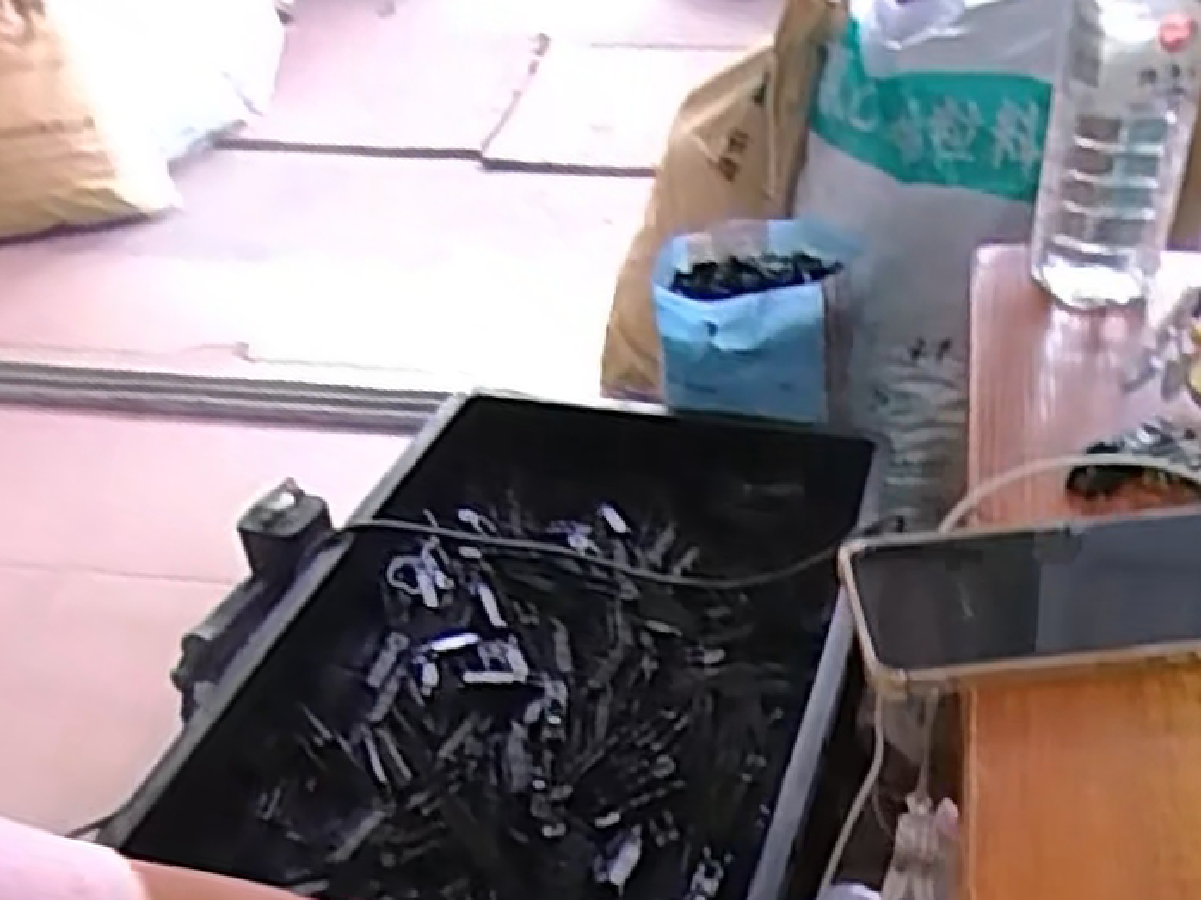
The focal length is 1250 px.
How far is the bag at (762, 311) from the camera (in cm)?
117.6
